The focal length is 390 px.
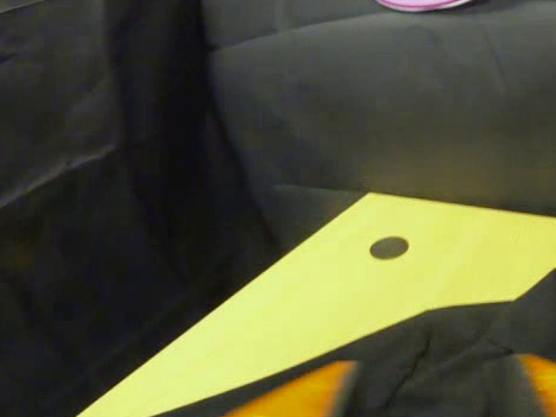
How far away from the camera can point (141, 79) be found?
2.713 ft

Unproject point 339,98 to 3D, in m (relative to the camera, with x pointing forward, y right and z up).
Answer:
(0.676, 0.099, 0.225)

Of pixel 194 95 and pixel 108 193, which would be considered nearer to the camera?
pixel 108 193

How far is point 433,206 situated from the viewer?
57.6cm

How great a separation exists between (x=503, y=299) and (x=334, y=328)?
0.598 ft

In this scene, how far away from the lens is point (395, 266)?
461mm

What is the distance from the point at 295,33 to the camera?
68.3 centimetres

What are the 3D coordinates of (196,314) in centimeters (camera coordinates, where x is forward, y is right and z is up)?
(99.3, -23.2, -30.1)

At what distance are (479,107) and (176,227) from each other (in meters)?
0.73

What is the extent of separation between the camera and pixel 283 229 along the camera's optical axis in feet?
3.25

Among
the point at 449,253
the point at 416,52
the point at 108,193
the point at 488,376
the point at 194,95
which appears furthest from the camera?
the point at 194,95

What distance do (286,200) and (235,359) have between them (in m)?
0.57

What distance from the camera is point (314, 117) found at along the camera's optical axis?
2.428ft

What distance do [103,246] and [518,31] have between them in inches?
34.62

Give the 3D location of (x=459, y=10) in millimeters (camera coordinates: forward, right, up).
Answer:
(445, 222, 326)

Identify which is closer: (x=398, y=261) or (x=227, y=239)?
(x=398, y=261)

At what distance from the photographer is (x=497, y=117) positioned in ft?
1.57

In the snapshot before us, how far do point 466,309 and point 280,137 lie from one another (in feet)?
1.98

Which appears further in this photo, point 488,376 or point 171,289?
point 171,289

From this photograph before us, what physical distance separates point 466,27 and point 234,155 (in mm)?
664

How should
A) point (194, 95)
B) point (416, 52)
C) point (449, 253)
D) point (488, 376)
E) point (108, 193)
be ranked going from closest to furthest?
point (488, 376) < point (449, 253) < point (416, 52) < point (108, 193) < point (194, 95)

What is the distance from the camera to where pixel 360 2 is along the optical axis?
0.56 metres

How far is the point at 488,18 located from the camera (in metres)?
0.42
